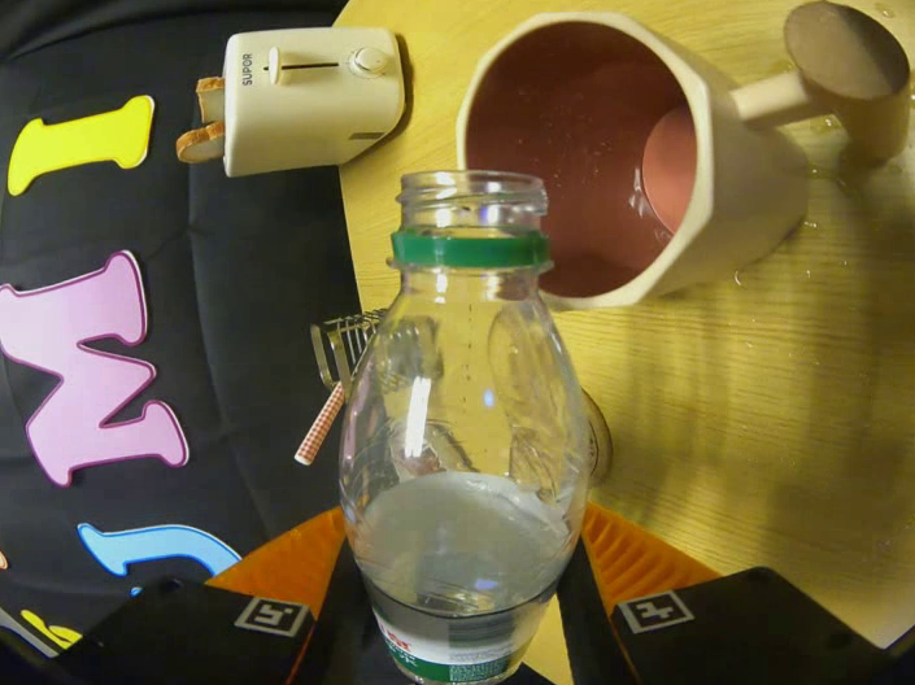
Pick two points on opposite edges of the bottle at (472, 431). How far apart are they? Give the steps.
Real size ≈ 5.6 cm
Edge pixels: (347, 431), (588, 431)
Apparent size = 588 − 347 = 241 px
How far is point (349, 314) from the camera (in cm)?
62.9
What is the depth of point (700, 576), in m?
0.079
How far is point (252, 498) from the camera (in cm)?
53.9
